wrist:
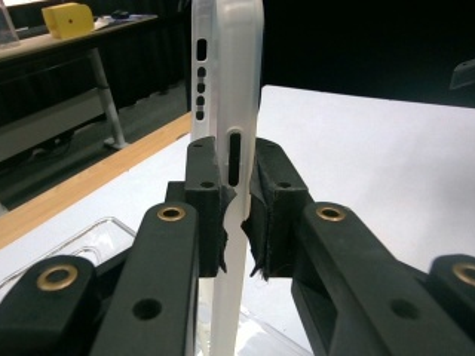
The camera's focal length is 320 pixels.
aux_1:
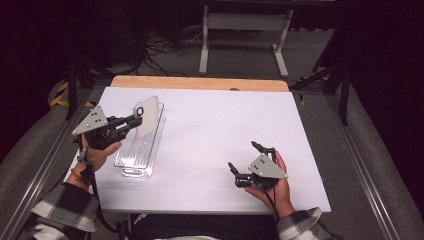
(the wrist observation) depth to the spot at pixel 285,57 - 1023 mm
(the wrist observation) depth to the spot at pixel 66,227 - 361 mm
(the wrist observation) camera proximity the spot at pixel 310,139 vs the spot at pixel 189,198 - the spot at pixel 189,198
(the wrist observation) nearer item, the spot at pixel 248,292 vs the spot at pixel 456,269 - the spot at pixel 456,269
